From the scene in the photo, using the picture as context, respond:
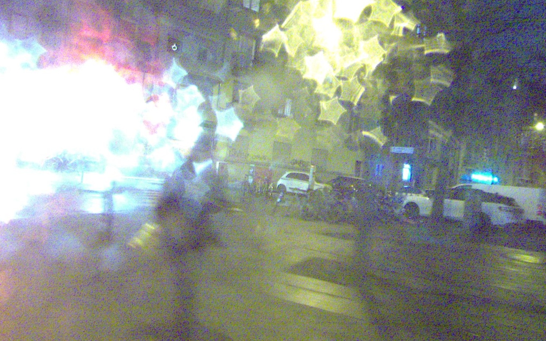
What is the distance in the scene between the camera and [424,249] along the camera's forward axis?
29.3 feet

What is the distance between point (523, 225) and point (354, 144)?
19.8 meters

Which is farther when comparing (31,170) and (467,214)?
(31,170)

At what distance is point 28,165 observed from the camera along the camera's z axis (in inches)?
794

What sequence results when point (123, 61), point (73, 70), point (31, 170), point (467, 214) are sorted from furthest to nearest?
1. point (123, 61)
2. point (73, 70)
3. point (31, 170)
4. point (467, 214)

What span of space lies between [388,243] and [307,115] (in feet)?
76.6

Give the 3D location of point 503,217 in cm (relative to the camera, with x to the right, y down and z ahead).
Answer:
(839, 166, 1503)

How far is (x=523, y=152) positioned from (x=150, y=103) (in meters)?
52.9

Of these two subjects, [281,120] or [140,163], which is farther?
[281,120]

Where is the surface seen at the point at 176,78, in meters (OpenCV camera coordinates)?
(-6.05, -5.51, 25.81)

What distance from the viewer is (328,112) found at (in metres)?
33.7

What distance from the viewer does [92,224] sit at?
8061 millimetres

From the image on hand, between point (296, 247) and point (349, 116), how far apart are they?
28.6m

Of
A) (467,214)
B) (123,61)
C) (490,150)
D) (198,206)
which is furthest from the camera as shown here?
(490,150)

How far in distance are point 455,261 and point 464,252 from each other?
5.23ft

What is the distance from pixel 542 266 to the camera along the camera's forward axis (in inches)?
321

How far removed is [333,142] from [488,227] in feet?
63.6

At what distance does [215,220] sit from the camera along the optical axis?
11.8 feet

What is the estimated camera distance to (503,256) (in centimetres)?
893

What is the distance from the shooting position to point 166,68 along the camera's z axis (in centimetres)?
2415

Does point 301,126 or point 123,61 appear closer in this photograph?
point 123,61

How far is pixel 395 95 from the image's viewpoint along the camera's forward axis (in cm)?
542

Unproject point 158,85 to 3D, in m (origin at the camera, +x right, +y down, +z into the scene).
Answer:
(-7.10, -5.09, 25.67)
